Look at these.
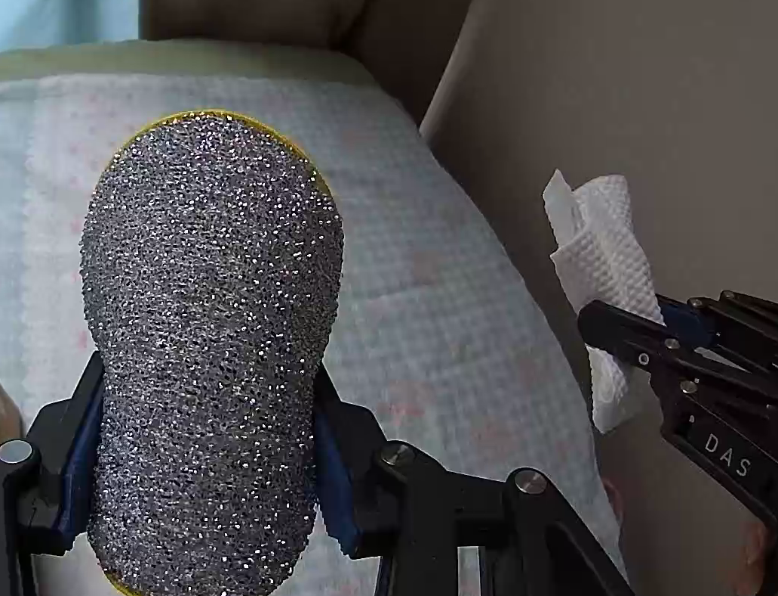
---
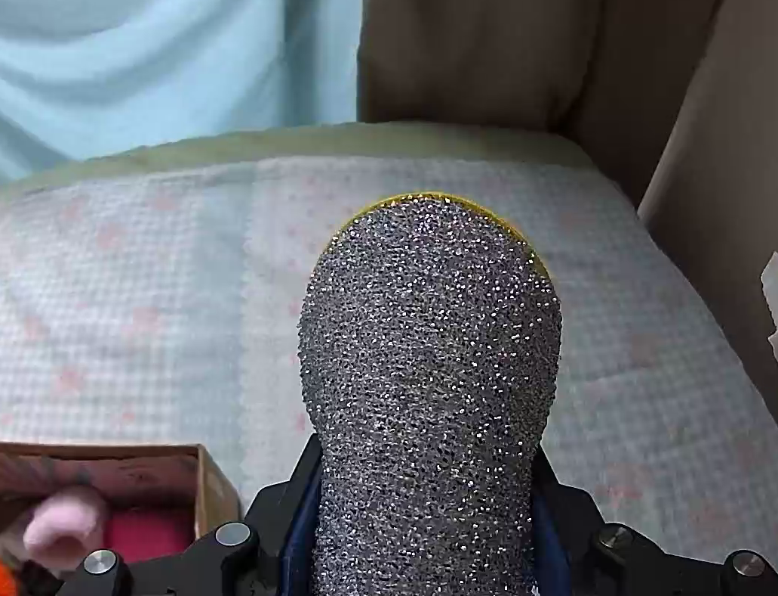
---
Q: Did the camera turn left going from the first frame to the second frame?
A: yes
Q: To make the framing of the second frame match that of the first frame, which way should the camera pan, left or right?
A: right
